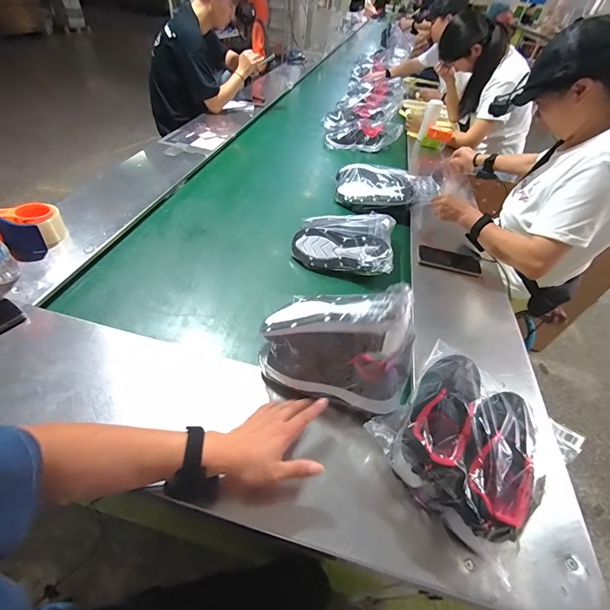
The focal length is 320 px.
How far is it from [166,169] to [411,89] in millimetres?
2008

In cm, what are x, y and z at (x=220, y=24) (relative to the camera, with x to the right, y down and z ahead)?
(-42.6, -140.1, 154.7)

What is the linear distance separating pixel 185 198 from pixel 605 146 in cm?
111.5

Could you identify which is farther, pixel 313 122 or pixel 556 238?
pixel 313 122

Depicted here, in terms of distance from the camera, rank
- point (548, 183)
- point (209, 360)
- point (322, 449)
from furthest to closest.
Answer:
point (548, 183), point (209, 360), point (322, 449)

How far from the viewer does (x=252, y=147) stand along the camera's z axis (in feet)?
4.863

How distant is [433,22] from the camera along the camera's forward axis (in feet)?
6.533

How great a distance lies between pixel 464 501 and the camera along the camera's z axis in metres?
0.426

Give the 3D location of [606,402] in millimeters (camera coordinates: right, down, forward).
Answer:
(1330, 428, 1492)

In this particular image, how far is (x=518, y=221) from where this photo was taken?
913 mm

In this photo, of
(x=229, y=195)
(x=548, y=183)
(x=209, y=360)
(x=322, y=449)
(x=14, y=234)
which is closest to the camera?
(x=322, y=449)

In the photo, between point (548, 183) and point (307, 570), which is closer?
point (307, 570)

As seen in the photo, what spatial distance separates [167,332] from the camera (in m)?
0.673

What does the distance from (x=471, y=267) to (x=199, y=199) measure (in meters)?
0.871

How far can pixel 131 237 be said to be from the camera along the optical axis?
34.63 inches

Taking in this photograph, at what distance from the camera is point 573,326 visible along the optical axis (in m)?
1.800

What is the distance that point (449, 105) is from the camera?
6.028ft

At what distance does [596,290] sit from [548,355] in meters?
0.412

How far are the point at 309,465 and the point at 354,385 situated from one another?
141mm

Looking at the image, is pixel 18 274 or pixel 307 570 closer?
pixel 307 570

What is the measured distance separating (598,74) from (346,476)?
995 millimetres

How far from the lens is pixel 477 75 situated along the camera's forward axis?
4.748ft

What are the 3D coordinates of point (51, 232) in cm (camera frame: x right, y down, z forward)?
(-64.1, -18.3, 77.5)
